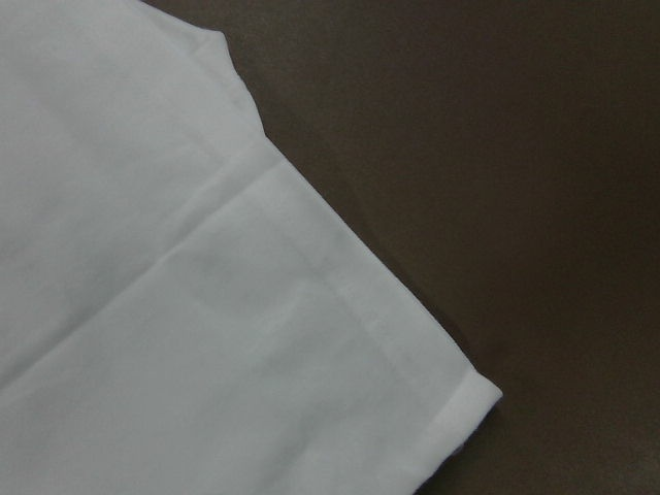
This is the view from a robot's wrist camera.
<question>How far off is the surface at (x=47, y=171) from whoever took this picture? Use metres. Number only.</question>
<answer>0.192</answer>
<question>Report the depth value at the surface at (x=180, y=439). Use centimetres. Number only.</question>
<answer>17.9</answer>
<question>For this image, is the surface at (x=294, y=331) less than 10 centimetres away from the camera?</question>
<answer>No</answer>
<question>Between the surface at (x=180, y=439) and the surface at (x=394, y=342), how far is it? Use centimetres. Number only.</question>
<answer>8.8</answer>
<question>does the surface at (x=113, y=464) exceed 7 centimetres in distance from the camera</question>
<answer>Yes</answer>
